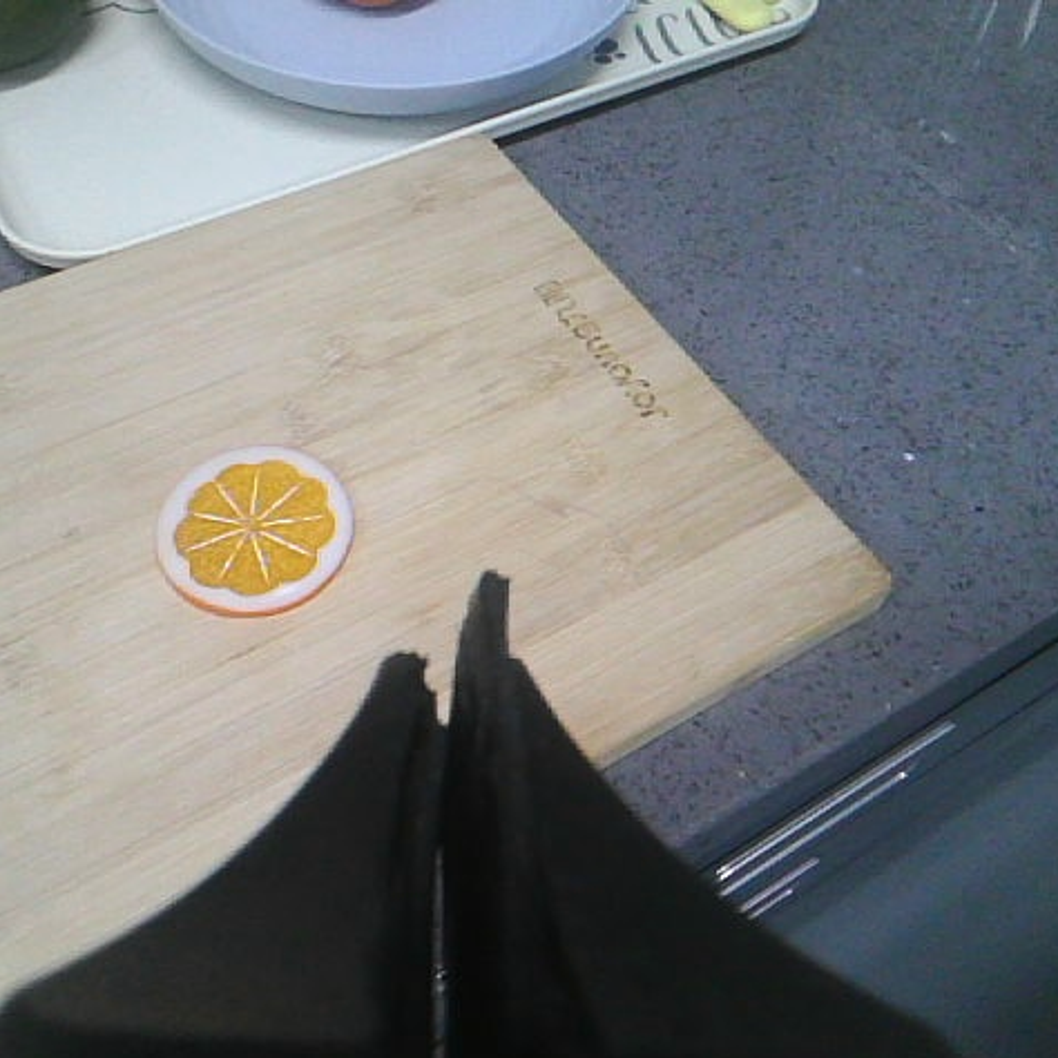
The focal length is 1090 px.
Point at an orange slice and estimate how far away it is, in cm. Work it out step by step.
Position in the image: (255, 525)
Edges: (157, 531), (351, 531)
Span in the image = 351 - 157 = 194 px
Actual span ~ 5.6 cm
Distance from the camera = focal length * actual span / span in the image = 1090 * 5.6 / 194 = 31.5 cm
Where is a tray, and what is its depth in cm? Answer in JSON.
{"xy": [112, 150], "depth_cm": 44.2}
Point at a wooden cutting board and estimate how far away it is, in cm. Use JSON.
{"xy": [7, 742], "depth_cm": 28.5}
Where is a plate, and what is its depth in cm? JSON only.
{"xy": [414, 56], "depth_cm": 48.5}
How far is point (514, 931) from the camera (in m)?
0.074
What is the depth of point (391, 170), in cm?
42.2
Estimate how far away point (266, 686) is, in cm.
29.8
